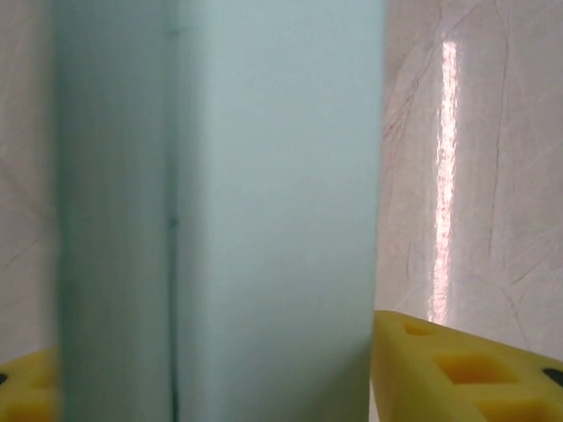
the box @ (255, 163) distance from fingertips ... 0.05 m
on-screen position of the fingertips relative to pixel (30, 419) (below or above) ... above
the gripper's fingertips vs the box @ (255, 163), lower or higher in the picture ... lower
